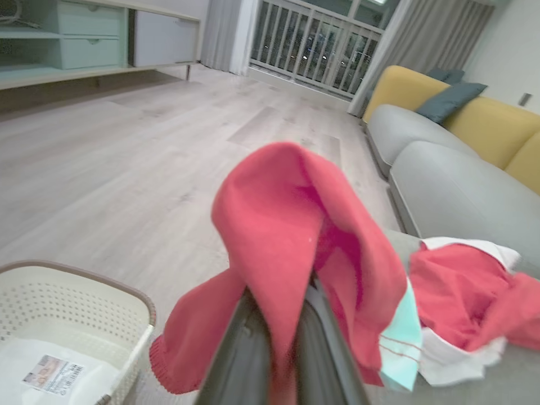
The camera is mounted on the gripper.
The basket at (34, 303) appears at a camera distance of 53.0 centimetres.
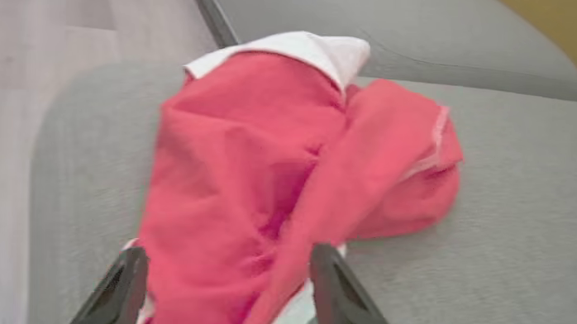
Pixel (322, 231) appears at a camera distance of 17.3 centimetres.
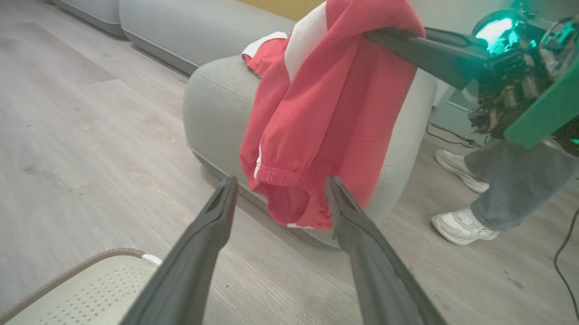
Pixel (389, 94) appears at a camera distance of 18.1 centimetres.
